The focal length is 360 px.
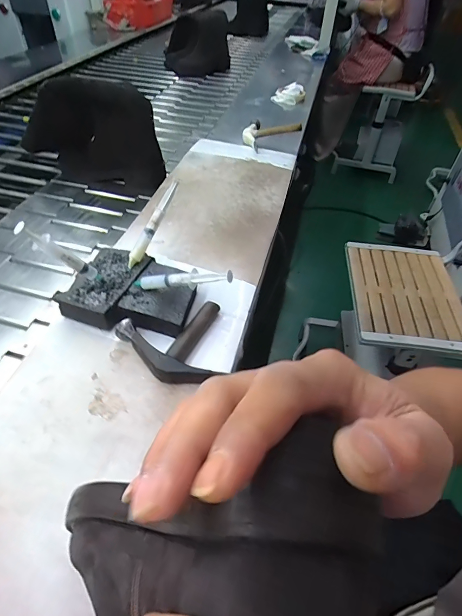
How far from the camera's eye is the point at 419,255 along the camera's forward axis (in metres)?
1.060

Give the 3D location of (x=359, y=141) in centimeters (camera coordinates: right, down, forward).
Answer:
(75.9, -98.3, 214.5)

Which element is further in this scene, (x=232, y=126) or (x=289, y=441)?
(x=232, y=126)

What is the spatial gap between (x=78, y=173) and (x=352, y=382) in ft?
3.074

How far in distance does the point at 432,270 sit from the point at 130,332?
0.909 metres

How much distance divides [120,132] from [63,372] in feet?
1.947

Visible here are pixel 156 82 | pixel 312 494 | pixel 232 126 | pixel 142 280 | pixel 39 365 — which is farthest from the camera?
pixel 156 82

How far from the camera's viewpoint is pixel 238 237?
63.8cm

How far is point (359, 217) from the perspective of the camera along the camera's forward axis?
196.5 centimetres

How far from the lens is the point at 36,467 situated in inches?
14.14

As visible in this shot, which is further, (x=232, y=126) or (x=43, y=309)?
(x=232, y=126)

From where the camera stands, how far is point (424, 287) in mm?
975

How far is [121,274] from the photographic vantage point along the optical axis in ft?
1.658

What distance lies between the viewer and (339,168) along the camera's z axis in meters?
2.245

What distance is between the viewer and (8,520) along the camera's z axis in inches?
12.87

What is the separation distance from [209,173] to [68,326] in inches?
17.77

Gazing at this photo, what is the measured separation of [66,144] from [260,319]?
101.0 centimetres

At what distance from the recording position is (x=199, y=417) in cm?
14.4

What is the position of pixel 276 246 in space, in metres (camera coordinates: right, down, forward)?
(0.205, -0.275, 1.623)

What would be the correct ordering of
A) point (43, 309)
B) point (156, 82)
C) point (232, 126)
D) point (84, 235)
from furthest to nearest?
1. point (156, 82)
2. point (232, 126)
3. point (84, 235)
4. point (43, 309)

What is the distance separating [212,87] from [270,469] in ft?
5.151

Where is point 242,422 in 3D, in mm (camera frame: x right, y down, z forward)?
(4, 39, 123)

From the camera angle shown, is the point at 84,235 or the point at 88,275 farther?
the point at 84,235
